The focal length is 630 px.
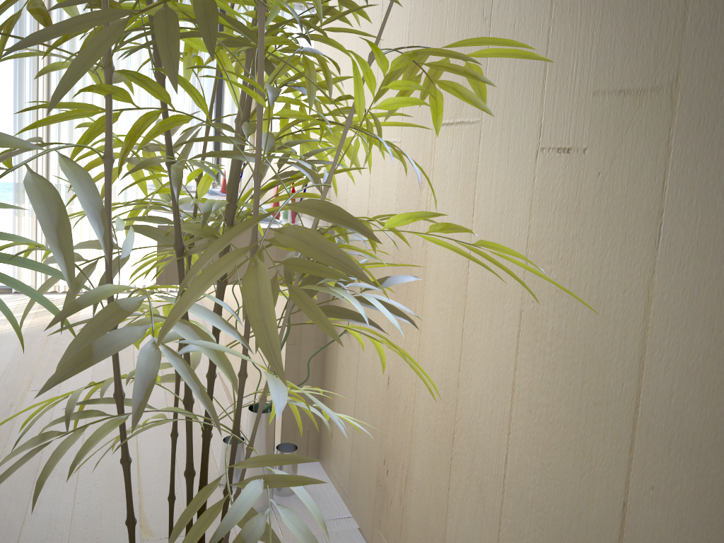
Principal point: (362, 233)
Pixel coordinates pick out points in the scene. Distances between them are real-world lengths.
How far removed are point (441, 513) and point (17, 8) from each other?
3.85m

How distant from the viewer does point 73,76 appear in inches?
15.9

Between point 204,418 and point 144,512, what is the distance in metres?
1.16

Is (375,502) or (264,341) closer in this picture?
(264,341)

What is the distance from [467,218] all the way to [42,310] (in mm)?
3260

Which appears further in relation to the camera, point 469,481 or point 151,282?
point 151,282

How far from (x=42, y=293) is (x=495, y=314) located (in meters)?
0.73

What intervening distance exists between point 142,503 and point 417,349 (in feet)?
3.15

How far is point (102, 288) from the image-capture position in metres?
0.59

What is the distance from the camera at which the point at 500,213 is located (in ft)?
3.64

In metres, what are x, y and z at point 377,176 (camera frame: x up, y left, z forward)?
(0.15, -0.04, 1.65)

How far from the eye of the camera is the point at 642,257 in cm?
80

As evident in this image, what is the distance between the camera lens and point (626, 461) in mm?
821

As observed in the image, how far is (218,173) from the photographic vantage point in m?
4.38

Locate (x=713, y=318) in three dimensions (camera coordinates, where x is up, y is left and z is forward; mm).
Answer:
(-95, -397, 706)

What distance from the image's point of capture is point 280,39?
0.75 m

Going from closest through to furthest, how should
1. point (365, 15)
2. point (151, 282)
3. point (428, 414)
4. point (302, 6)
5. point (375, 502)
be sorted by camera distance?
point (365, 15)
point (428, 414)
point (375, 502)
point (302, 6)
point (151, 282)

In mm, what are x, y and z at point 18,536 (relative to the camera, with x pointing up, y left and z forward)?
(-762, 865, 1574)

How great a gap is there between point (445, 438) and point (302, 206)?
34.9 inches

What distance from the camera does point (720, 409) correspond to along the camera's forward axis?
27.4 inches

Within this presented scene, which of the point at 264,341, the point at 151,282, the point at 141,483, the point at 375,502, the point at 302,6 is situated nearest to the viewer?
the point at 264,341

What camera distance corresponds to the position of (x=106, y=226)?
0.48m

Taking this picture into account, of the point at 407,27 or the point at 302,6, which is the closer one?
the point at 407,27
